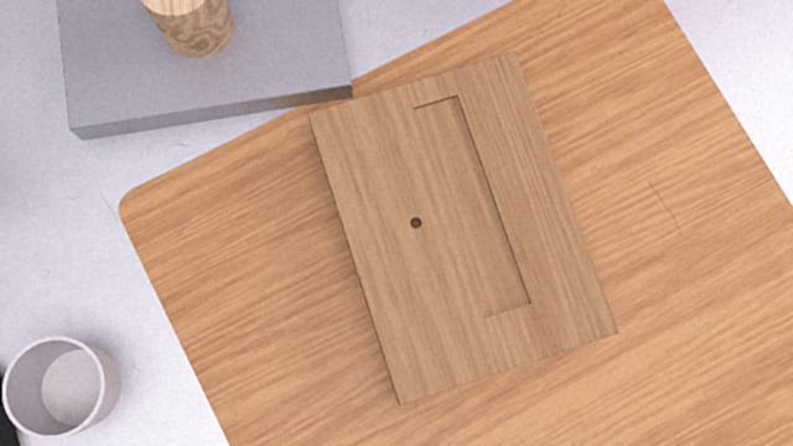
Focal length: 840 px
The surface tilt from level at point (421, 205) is 0°.
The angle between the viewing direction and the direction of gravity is 11°.
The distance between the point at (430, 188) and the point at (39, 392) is 7.4 inches.
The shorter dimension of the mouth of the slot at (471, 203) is 0.8 inches.
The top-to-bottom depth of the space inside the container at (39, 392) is 1.1 inches.
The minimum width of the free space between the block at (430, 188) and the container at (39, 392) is 4.2 inches.
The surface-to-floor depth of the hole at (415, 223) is 0.3 inches.
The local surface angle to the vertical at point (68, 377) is 90°.
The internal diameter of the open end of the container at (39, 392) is 1.5 inches.
